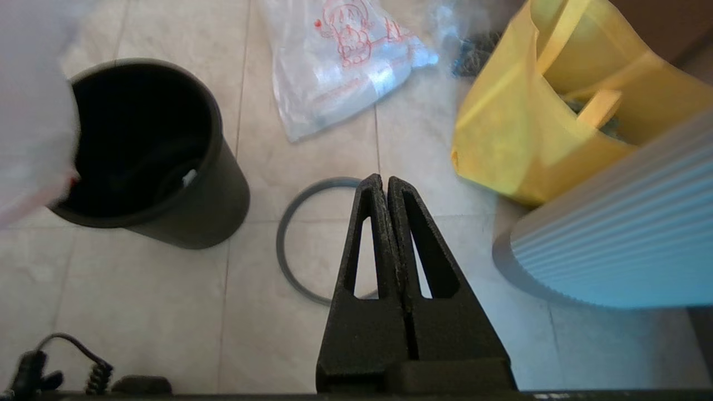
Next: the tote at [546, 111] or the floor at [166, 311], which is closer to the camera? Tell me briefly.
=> Looks like the tote.
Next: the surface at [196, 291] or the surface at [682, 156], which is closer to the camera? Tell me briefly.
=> Looks like the surface at [682, 156].
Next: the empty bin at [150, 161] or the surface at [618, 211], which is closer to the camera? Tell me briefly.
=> Looks like the surface at [618, 211].
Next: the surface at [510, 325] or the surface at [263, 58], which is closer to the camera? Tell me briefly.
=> Looks like the surface at [510, 325].
